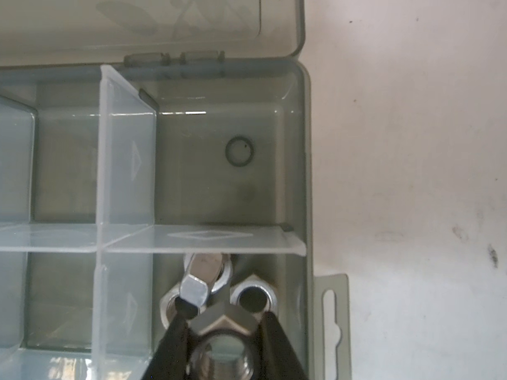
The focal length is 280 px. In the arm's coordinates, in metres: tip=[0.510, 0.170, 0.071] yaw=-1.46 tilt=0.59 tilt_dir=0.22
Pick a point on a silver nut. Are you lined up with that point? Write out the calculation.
Silver nut: at (252, 285)
Spot straight below the gripper: (220, 333)
Offset right in the picture ≈ 0.013 m
Offset up in the picture ≈ 0.006 m
Picture right, in the arm's axes = (cos(yaw), sin(yaw)) = (cos(-1.46), sin(-1.46)) = (0.111, -0.994)
Picture up, in the arm's axes = (-sin(yaw), cos(yaw)) = (0.994, 0.111)
Move = offset right * picture right + offset up * picture up = 0.013 * (0.111, -0.994) + 0.006 * (0.994, 0.111) = (0.007, -0.012) m
New position = tip + move = (0.510, 0.170) + (0.007, -0.012) = (0.517, 0.158) m
Distance to move = sqrt(0.007^2 + (-0.012)^2) = 0.014 m
Lined up (within 0.02 m)? 0.014 < 0.02, so yes
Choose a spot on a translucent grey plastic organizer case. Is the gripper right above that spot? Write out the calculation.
Translucent grey plastic organizer case: at (25, 174)
Spot straight below the gripper: (220, 333)
Offset right in the picture ≈ -0.111 m
Offset up in the picture ≈ 0.056 m
Picture right, in the arm's axes = (cos(yaw), sin(yaw)) = (cos(-1.46), sin(-1.46)) = (0.111, -0.994)
Picture up, in the arm's axes = (-sin(yaw), cos(yaw)) = (0.994, 0.111)
Move = offset right * picture right + offset up * picture up = -0.111 * (0.111, -0.994) + 0.056 * (0.994, 0.111) = (0.043, 0.117) m
New position = tip + move = (0.510, 0.170) + (0.043, 0.117) = (0.553, 0.287) m
Distance to move = sqrt(0.043^2 + 0.117^2) = 0.125 m
Lined up (within 0.02 m)? 0.125 >= 0.02, so no
